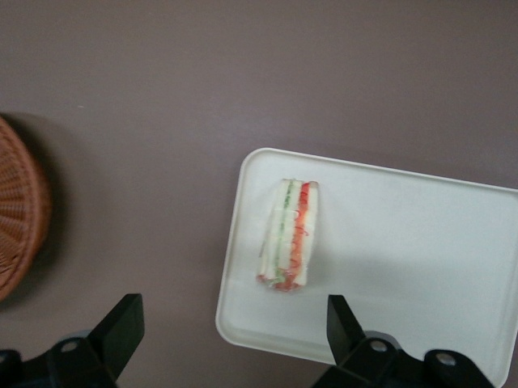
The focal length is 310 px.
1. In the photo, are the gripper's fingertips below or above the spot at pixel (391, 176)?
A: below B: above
A
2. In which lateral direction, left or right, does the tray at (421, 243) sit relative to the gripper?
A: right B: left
A
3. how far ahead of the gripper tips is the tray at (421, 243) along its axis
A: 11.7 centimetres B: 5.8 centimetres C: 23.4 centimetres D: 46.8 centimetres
C
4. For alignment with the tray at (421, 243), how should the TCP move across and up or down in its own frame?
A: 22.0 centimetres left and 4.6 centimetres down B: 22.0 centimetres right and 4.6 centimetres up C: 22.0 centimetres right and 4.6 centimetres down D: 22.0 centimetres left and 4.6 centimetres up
C
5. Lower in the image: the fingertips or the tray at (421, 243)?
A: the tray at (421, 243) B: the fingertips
B
